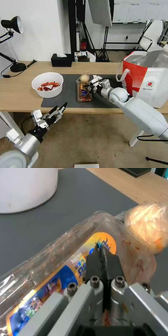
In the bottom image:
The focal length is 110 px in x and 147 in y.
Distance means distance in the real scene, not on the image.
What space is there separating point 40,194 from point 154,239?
0.23 metres

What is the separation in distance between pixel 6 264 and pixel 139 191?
1.158 feet

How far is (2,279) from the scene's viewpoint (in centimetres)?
15.8

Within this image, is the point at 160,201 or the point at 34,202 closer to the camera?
the point at 34,202

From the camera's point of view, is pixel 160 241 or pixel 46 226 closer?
pixel 160 241

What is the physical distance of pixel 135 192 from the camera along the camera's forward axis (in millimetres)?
321

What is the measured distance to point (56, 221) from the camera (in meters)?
0.23

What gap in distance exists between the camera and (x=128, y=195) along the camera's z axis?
30.5cm

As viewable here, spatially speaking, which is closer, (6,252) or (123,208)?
(6,252)

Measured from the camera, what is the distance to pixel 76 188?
305 millimetres

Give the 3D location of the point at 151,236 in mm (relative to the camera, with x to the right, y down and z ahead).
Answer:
(109, -19, 175)

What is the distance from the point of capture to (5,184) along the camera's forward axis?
0.19 metres

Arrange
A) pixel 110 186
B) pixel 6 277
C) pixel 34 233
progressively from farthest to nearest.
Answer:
pixel 110 186 > pixel 34 233 > pixel 6 277

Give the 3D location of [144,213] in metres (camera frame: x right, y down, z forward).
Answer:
(0.100, -0.048, 0.181)

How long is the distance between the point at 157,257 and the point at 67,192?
0.767 feet

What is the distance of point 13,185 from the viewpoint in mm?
192

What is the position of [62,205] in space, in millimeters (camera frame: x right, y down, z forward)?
(-47, -80, 259)

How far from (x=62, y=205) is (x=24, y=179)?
0.08m

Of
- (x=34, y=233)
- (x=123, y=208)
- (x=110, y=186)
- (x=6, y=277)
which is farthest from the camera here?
(x=110, y=186)

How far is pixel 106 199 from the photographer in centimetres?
28.5

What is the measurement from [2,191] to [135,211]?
0.747 feet

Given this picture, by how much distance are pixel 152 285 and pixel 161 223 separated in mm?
74

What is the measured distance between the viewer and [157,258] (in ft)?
0.61
